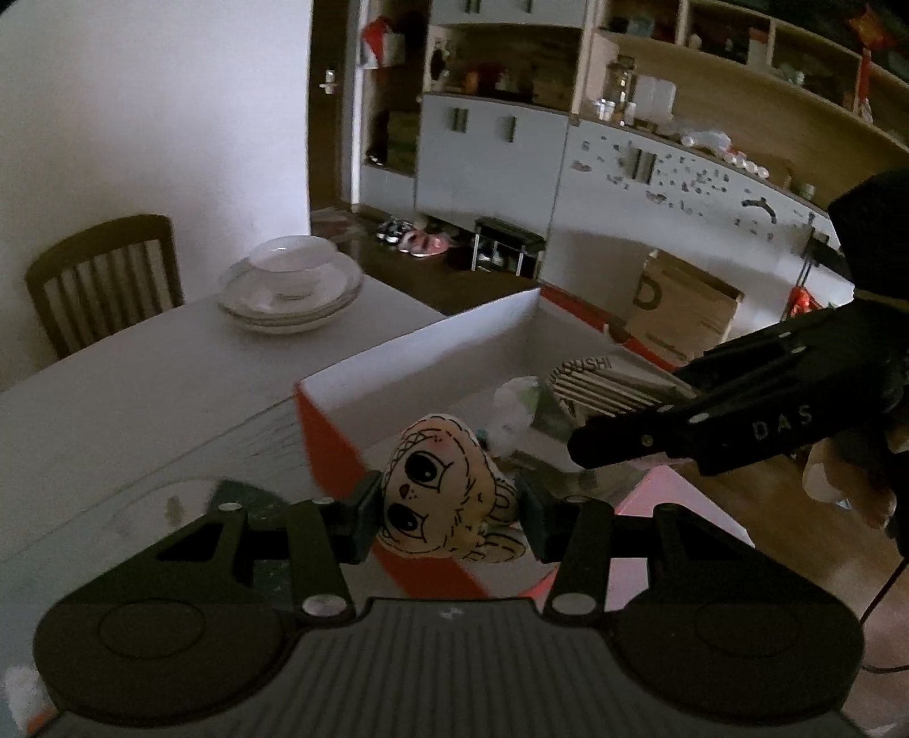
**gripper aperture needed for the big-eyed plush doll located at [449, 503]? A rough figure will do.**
Roughly 43 mm

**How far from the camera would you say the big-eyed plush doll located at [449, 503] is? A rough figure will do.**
Roughly 128 mm

